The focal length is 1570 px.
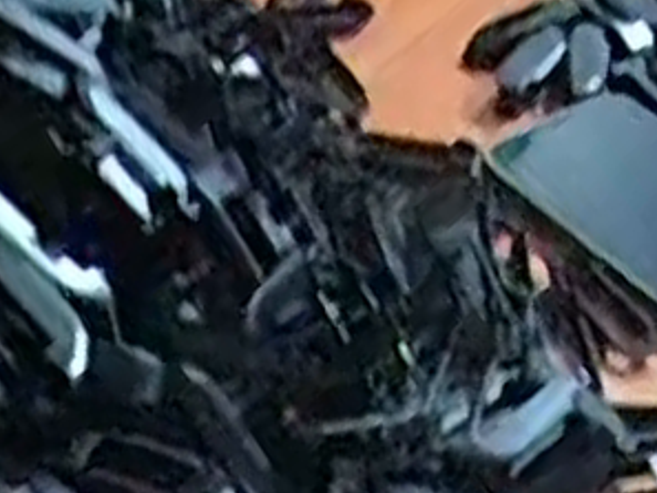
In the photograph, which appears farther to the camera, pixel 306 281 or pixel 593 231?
pixel 593 231

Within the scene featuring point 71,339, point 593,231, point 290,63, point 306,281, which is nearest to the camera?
point 71,339

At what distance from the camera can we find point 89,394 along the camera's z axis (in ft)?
1.36

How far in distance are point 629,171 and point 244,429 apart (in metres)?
0.23

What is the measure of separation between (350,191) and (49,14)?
114mm

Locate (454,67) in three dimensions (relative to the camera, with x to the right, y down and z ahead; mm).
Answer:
(55, -78, 682)

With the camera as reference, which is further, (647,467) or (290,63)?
(290,63)

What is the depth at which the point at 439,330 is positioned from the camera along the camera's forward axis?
1.632ft

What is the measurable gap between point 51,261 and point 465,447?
13.4cm

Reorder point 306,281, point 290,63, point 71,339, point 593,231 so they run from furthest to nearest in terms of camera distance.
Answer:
1. point 290,63
2. point 593,231
3. point 306,281
4. point 71,339

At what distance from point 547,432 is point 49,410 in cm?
16.0

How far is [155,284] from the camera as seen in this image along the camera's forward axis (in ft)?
1.47

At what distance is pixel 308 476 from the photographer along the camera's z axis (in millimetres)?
432

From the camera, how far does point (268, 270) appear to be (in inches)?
18.22

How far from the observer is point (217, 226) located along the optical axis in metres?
0.46

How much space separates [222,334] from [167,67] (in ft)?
0.40

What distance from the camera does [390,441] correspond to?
0.45m

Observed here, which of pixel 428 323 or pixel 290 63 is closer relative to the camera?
pixel 428 323

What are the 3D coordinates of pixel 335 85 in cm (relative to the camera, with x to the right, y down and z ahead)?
(0.3, -6.6, 65.1)

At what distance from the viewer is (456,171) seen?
0.60 metres

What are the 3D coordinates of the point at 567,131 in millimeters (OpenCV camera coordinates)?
(96, -46, 626)

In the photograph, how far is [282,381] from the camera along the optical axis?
1.460 feet

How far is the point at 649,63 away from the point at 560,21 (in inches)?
1.75
